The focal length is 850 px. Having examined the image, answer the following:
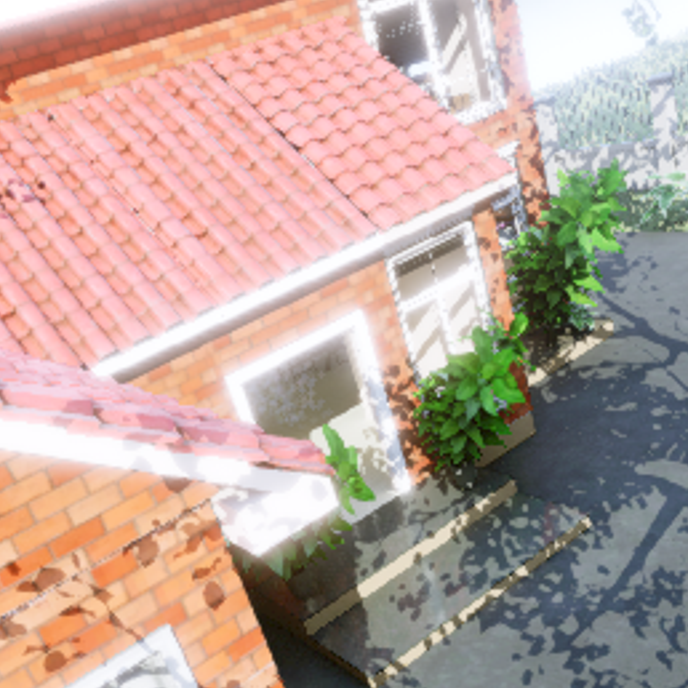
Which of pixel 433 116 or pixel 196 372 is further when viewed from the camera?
pixel 433 116

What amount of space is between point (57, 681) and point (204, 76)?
7.86m

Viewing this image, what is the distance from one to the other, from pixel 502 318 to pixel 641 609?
418 cm

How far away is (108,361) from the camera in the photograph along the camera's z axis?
24.3ft

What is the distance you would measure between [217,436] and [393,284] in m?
5.91

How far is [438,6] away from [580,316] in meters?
5.20

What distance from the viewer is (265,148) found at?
9589mm

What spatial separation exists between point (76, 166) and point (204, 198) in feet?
4.24

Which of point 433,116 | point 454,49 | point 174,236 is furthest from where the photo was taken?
point 454,49

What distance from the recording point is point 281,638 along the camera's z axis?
27.4 ft

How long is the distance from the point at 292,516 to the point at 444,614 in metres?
4.41

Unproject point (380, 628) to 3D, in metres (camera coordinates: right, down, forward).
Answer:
(0.34, 2.74, 7.86)

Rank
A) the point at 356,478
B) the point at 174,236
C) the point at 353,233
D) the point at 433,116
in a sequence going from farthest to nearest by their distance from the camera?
1. the point at 433,116
2. the point at 353,233
3. the point at 174,236
4. the point at 356,478

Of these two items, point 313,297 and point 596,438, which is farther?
point 596,438

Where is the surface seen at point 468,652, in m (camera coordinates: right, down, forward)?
(1.12, 2.81, 7.42)

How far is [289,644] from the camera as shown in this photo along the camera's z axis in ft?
27.0

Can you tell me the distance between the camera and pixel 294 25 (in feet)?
36.1

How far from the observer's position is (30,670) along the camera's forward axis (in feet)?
11.6

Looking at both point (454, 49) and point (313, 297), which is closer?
point (313, 297)

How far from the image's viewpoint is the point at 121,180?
28.9ft

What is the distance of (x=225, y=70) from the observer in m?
10.3

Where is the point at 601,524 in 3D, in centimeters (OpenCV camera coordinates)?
(267, 191, 879)

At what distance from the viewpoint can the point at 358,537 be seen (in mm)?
9181
